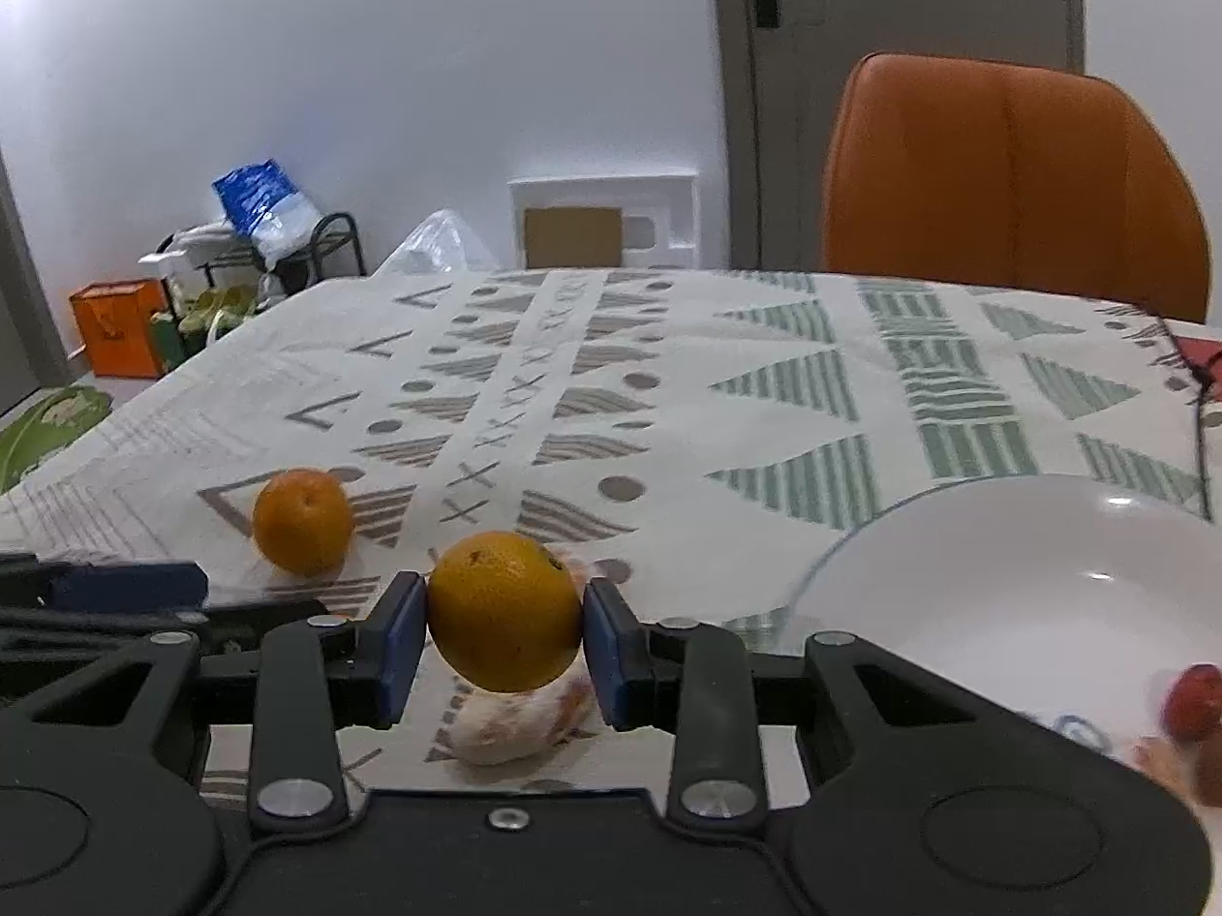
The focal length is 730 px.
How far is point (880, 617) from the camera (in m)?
0.188
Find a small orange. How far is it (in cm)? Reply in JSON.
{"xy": [303, 523], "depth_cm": 26.7}
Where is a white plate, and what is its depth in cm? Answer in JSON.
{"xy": [1061, 597], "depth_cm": 18.5}
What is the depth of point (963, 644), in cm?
18.8
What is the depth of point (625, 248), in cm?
169.4
